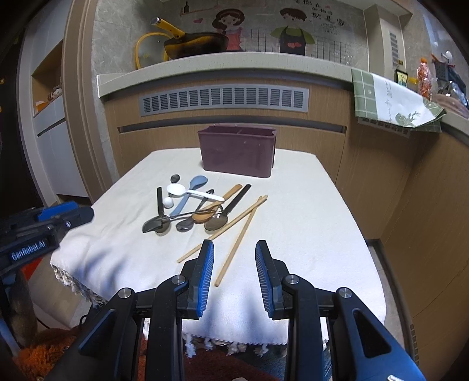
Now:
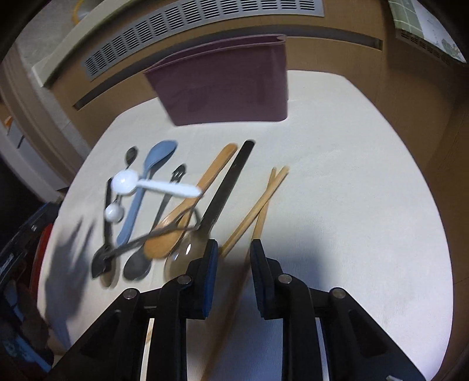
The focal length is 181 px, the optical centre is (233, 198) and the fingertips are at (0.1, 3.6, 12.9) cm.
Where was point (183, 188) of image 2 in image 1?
[215, 196]
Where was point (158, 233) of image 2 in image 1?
[200, 212]
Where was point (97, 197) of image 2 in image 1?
[147, 195]
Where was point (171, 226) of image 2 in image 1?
[208, 210]
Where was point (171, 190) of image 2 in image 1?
[208, 196]
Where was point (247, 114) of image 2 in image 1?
[249, 172]
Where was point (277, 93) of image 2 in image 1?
[266, 163]
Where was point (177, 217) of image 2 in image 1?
[211, 207]
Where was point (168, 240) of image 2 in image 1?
[205, 216]
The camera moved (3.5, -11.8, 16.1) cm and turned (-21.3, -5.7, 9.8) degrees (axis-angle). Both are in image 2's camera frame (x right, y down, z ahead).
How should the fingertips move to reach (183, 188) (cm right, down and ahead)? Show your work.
In image 1: (215, 196)
Lens distortion: small
Without the rotation = (215, 196) rotated by (21.3, 5.7, -9.8) degrees = (226, 127)
Shift in y = 127 − 188 = -61 px
Pixels from centre = 127 − 198 = -71 px
Depth = (focal length × move down − pixels from centre × move ahead) / shift = (181 × (-11.8) − (-71) × 16.1) / (-61) = (-2135.8 − (-1143.1)) / (-61) = -992.7 / (-61) = 16.3 cm
Right of the camera ≈ -4.7 cm
Down from the camera ≈ -1.0 cm
Offset = (right, down, depth) − fingertips = (-4.7, -1.0, 16.3) − (0.1, 3.6, 12.9) = (-4.8, -4.6, 3.4) cm
Is that point where the fingertips would close? no
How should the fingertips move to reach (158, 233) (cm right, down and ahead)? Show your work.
In image 1: (200, 212)
Lens distortion: small
Without the rotation = (200, 212) rotated by (21.3, 5.7, -9.8) degrees = (215, 148)
Shift in y = 148 − 233 = -85 px
Pixels from centre = 148 − 198 = -50 px
Depth = (focal length × move down − pixels from centre × move ahead) / shift = (181 × (-11.8) − (-50) × 16.1) / (-85) = (-2135.8 − (-805)) / (-85) = -1330.8 / (-85) = 15.7 cm
Right of the camera ≈ -7.1 cm
Down from the camera ≈ 3.3 cm
Offset = (right, down, depth) − fingertips = (-7.1, 3.3, 15.7) − (0.1, 3.6, 12.9) = (-7.2, -0.3, 2.8) cm
Is that point where the fingertips would close? no
